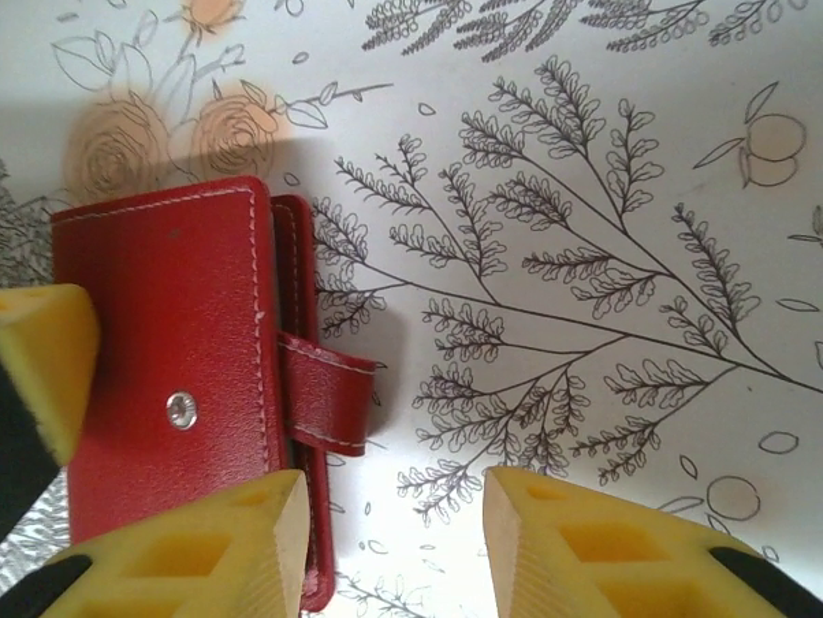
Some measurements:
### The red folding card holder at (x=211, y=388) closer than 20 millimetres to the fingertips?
No.

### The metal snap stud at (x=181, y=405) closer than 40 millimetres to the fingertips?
No.

